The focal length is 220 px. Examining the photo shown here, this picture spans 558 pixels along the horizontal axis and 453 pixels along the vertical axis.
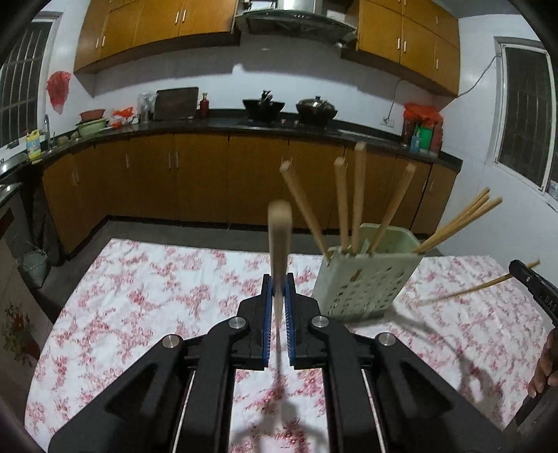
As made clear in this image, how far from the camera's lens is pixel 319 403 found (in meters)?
0.191

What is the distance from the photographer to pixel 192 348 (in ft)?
0.222

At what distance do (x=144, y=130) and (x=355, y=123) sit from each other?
1.745 m

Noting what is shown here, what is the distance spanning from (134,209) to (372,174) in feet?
6.117

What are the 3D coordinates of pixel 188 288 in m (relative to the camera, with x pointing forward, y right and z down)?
(0.326, -0.149, 0.104)

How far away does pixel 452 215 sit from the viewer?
1499 mm

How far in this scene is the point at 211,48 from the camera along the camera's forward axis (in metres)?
1.321

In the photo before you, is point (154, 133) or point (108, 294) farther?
point (154, 133)

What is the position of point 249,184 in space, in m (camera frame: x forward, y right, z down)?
(1.420, -0.191, -0.284)

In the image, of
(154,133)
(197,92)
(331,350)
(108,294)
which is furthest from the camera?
(197,92)

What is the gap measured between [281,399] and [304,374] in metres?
0.047

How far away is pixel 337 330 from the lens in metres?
0.072

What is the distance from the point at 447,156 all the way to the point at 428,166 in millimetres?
470

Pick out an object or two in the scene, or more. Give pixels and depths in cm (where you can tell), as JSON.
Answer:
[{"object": "dark counter", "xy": [209, 124], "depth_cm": 130.5}, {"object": "chopstick", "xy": [279, 244]}, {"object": "floral tablecloth", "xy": [157, 296], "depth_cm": 29.7}, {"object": "pale green perforated utensil holder", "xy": [363, 279], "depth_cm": 24.7}]

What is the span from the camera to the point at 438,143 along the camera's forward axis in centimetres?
154.9

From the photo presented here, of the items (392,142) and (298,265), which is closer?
(298,265)

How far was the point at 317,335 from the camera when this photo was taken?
7.2cm

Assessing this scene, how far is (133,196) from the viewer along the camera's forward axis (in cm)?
140.1
